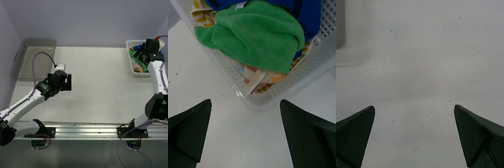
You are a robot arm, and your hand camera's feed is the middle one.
Q: Tell me the along-axis distance from the gripper's tips to the basket at (331, 49). I need it in centimetres.
A: approx. 15.5 cm
Q: In this picture, how far from the camera is the green towel at (261, 35)? I need it in centimetres.
A: approx. 22.6 cm
Q: What lateral offset do the fingertips have to make up to be aligned with the basket at (331, 49)? I need it in centimetres.
A: 17.5 cm right
Q: does the gripper's pointing line pass within 5 cm of the green towel at (261, 35)
(Y/N)
A: Y
